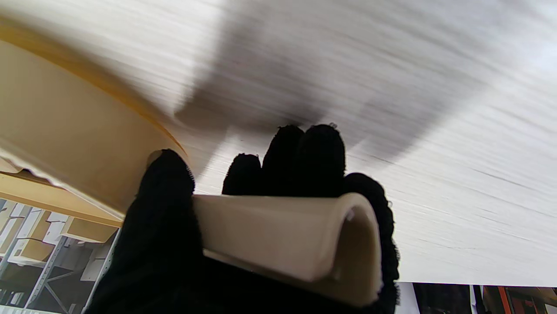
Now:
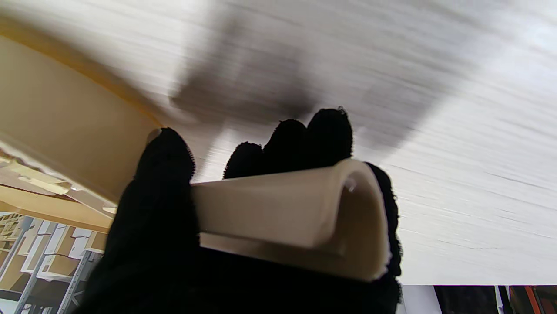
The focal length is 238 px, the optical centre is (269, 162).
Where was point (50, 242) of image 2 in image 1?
[24, 225]
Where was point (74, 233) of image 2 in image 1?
[49, 218]
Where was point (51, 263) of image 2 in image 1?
[24, 247]
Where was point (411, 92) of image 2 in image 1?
[394, 70]
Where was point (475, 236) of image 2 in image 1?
[455, 236]
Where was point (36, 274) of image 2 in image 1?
[8, 259]
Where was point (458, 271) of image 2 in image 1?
[436, 269]
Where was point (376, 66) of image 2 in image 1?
[355, 34]
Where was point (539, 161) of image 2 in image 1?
[527, 158]
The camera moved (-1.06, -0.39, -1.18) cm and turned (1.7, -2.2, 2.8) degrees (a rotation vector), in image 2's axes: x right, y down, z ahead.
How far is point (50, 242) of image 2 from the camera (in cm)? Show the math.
Match in image 1: (24, 225)
Lens distortion: too large to triangulate
Depth by eye ≈ 65.9 cm
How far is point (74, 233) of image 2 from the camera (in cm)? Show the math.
Match in image 1: (49, 218)
Lens distortion: small
Corrected for the turn = (49, 218) rotated by (-1.7, 2.2, -2.8) degrees = (67, 234)
Disparity in x = 67 - 74 = -7 px, too small to triangulate
Depth by eye ≈ 68.7 cm
